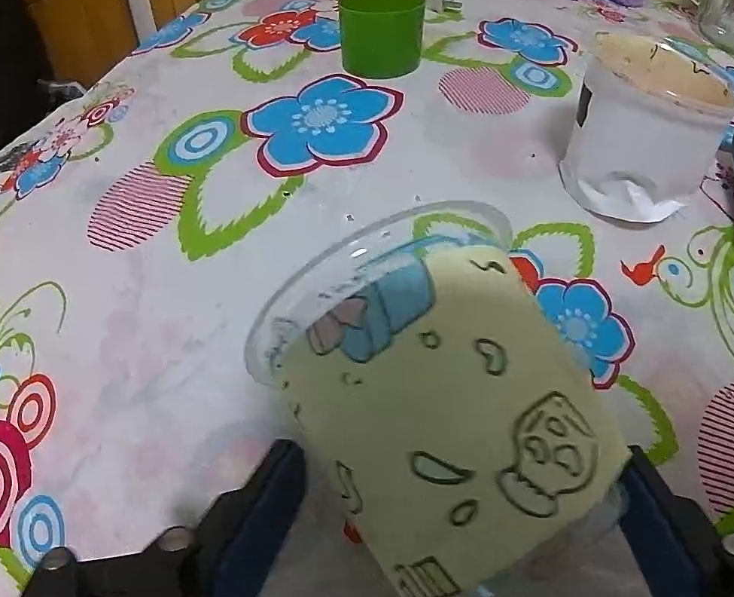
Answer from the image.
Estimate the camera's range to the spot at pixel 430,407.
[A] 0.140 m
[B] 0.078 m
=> B
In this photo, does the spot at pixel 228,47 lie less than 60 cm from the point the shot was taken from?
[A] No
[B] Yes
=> B
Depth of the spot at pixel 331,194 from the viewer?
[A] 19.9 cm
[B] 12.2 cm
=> A
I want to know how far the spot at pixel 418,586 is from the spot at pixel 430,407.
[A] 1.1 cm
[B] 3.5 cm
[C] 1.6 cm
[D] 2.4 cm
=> B
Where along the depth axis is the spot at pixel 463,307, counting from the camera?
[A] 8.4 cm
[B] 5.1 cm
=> A
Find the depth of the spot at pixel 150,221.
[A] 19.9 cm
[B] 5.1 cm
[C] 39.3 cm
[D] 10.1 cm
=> A
